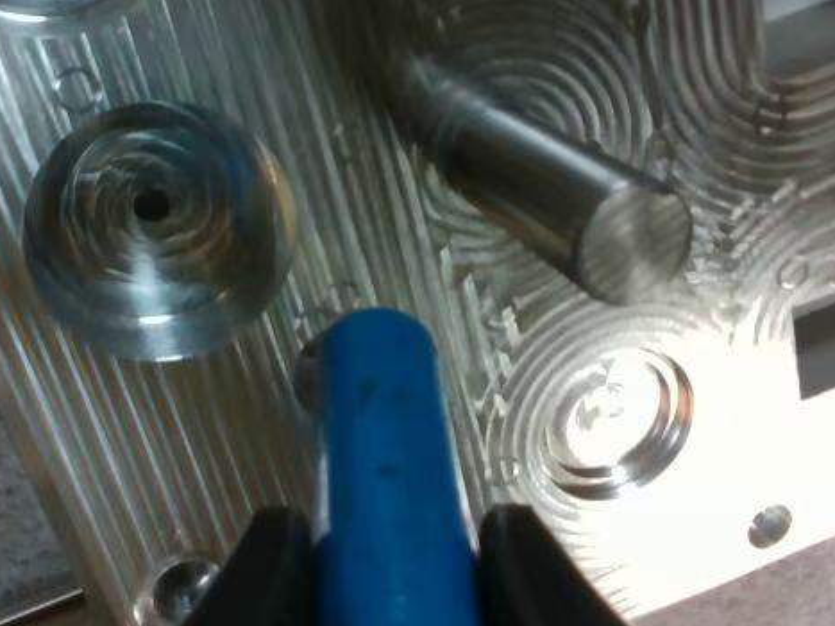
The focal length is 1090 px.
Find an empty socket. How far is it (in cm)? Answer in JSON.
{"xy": [154, 229], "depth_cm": 16.8}
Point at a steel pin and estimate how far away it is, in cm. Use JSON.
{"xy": [539, 194], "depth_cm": 14.6}
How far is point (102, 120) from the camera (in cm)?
15.7
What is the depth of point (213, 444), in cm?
17.9
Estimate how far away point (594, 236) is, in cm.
13.6
